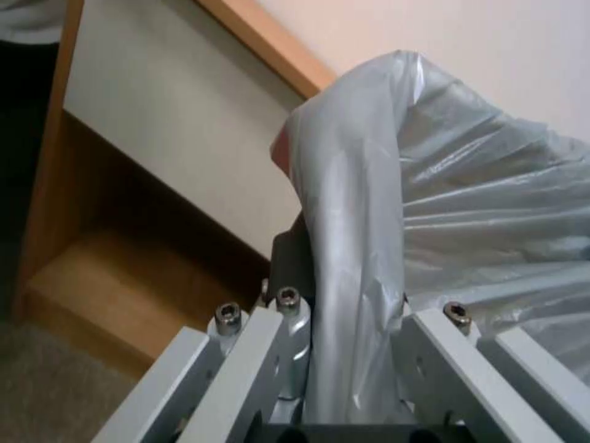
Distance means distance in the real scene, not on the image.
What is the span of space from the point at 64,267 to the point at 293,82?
0.417m

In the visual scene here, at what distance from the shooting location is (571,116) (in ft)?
1.999

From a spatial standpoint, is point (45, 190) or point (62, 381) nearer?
point (45, 190)

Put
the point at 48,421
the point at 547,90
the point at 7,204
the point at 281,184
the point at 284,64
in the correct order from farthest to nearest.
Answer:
the point at 547,90 > the point at 7,204 > the point at 48,421 > the point at 281,184 > the point at 284,64

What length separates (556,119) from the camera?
0.613 meters

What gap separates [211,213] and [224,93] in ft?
0.340

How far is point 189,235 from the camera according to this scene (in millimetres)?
651

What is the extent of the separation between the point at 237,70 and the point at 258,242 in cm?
14.5

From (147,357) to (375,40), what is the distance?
57.7 centimetres

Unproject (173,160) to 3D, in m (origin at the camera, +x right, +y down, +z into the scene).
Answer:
(-0.132, -0.050, 0.323)

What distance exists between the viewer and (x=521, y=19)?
55.6 cm

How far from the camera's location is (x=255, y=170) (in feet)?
1.060

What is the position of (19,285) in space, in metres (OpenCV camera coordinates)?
(-0.377, 0.066, 0.403)

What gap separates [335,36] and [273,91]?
35.2 centimetres

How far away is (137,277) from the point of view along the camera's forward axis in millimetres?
514

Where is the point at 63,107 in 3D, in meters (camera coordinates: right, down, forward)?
(-0.242, -0.089, 0.308)

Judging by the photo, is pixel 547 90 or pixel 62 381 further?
pixel 547 90

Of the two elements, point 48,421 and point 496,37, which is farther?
point 496,37

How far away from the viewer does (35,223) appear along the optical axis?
0.361 m

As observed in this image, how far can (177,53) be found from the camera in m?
0.284

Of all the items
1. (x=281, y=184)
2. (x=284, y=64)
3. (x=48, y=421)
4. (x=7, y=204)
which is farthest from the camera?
(x=7, y=204)

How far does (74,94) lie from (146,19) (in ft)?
0.332

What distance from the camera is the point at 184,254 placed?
0.606m
